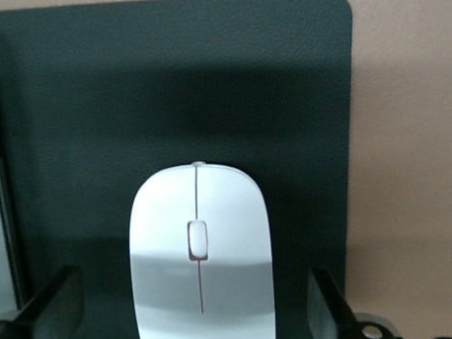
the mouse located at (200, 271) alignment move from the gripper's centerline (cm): 0.2 right; 0.4 up
